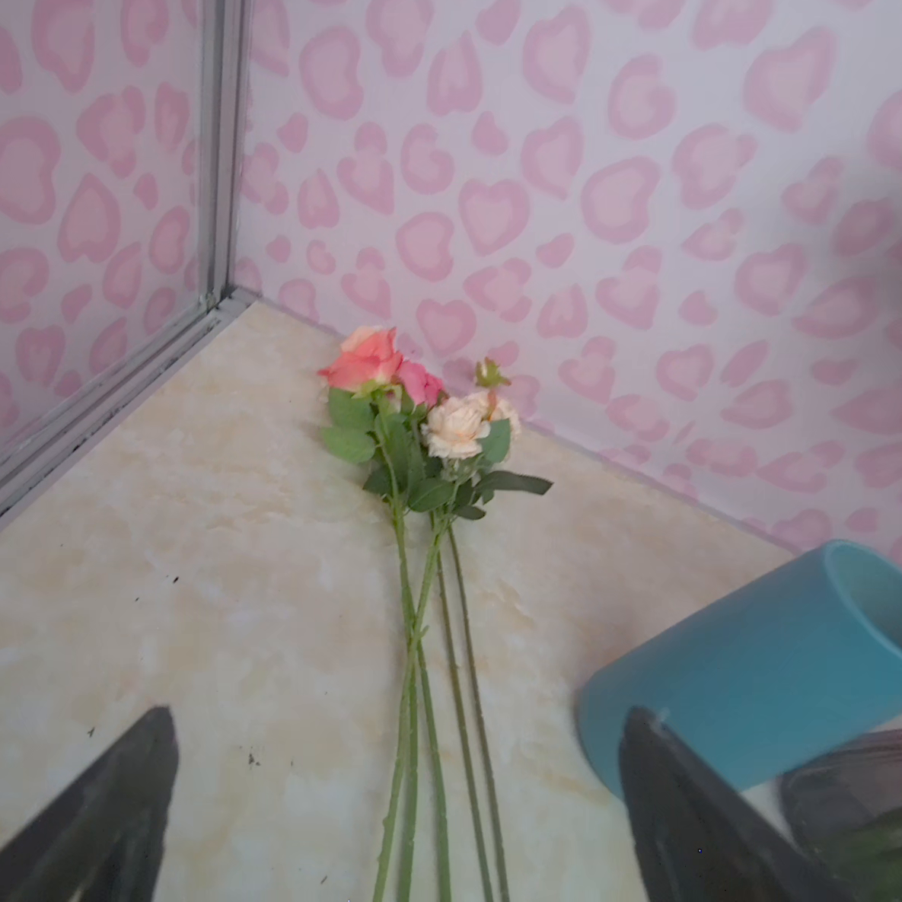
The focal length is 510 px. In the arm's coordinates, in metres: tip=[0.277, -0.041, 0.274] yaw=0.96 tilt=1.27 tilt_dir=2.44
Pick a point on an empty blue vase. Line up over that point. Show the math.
Empty blue vase: at (790, 661)
Spot straight below the gripper: below the picture
Offset right in the picture ≈ 0.237 m
Offset up in the picture ≈ 0.078 m
Picture right, in the arm's axes = (cos(yaw), sin(yaw)) = (cos(0.96), sin(0.96)) = (0.574, 0.819)
Picture up, in the arm's axes = (-sin(yaw), cos(yaw)) = (-0.819, 0.574)
Move = offset right · picture right + offset up · picture up = 0.237 · (0.574, 0.819) + 0.078 · (-0.819, 0.574) = (0.072, 0.239) m
Goal = tip + move = (0.277, -0.041) + (0.072, 0.239) = (0.349, 0.198) m
Length of the move = √(0.072² + 0.239²) = 0.250 m
Already lined up (within 0.02 m)? 0.250 ≥ 0.02, so no
